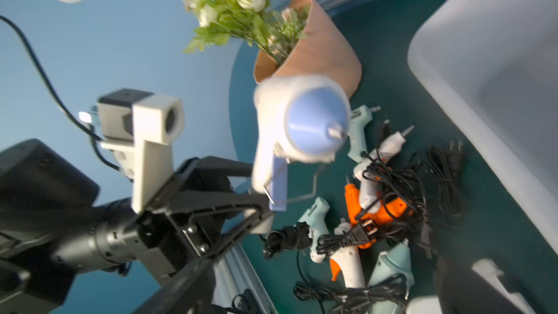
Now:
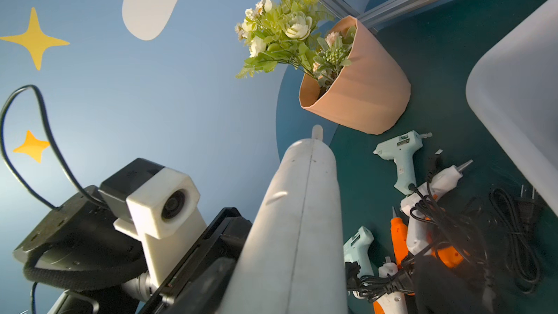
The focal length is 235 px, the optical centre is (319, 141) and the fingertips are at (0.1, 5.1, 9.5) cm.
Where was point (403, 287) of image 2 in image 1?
[356, 239]
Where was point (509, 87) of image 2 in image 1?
[441, 55]
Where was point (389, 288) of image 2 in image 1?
[344, 242]
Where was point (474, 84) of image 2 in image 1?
[414, 50]
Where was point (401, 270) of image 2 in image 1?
[354, 225]
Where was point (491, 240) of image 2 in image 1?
[428, 190]
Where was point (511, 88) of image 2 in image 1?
[443, 56]
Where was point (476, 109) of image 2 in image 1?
[416, 72]
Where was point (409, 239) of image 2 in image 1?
[361, 197]
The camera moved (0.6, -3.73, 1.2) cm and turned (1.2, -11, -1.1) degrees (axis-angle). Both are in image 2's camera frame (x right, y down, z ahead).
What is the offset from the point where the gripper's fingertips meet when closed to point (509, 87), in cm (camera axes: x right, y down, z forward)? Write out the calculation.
Same point in image 1: (441, 55)
Lens distortion: small, but non-square pixels can throw off triangulation
Depth: about 24.2 cm
Right of the camera: about 19.6 cm
Down from the camera: about -5.1 cm
From the fingertips = (right, down, depth) - fingertips = (19.6, -5.1, 24.2) - (0.1, 5.1, 9.5) = (19.5, -10.2, 14.7) cm
Would closing now pinch that exact spot? no
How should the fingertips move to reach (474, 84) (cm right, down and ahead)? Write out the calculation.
Same point in image 1: (414, 50)
Lens distortion: small, but non-square pixels can throw off triangulation
Depth: about 24.8 cm
Right of the camera: about 16.4 cm
Down from the camera: about -5.5 cm
From the fingertips = (right, down, depth) - fingertips = (16.4, -5.5, 24.8) - (0.1, 5.1, 9.5) = (16.3, -10.6, 15.3) cm
Would closing now pinch that exact spot? no
